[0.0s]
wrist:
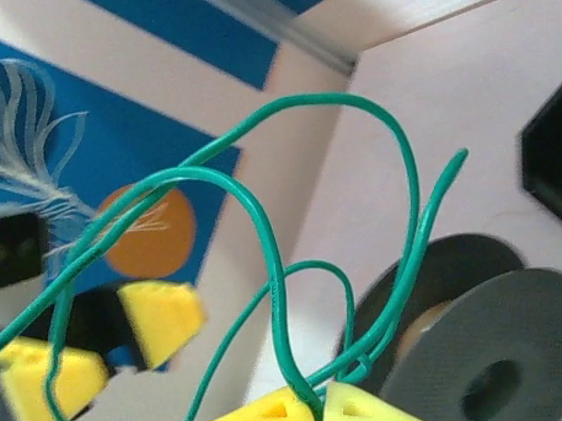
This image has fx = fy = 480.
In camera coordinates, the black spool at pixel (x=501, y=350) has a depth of twelve inches.
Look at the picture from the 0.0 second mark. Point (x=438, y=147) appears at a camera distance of twenty-five inches.
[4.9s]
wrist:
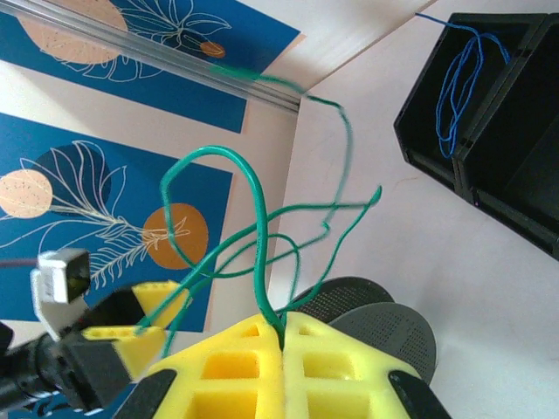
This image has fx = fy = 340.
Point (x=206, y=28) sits twenty-eight inches from the camera.
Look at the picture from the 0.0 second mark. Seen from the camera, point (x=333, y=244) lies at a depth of thirty inches.
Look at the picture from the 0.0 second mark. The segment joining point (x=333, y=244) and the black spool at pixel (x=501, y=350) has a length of eighteen inches.
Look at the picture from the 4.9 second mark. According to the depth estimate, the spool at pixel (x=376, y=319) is fourteen inches from the camera.
